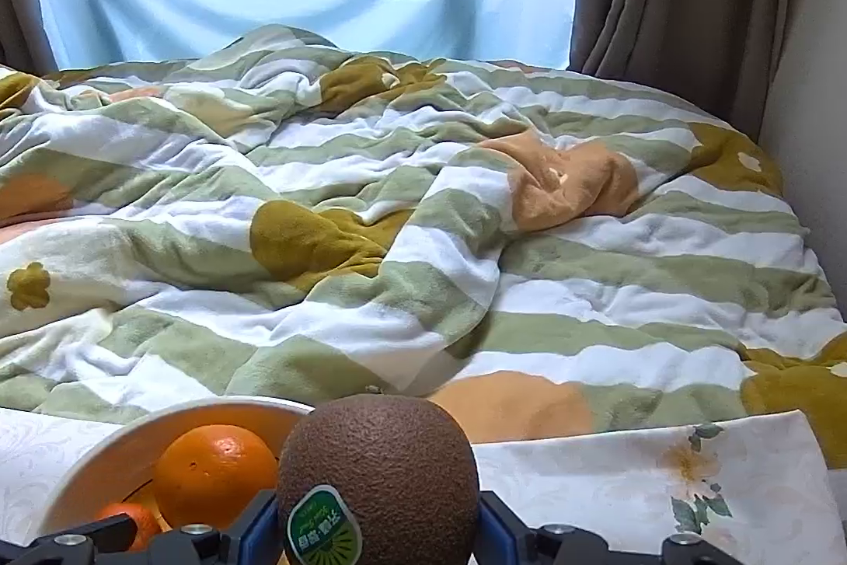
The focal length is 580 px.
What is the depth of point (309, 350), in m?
0.495
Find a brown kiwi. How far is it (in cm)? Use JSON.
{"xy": [380, 562], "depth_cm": 11.2}
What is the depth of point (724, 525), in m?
0.257
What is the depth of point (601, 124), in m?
0.856
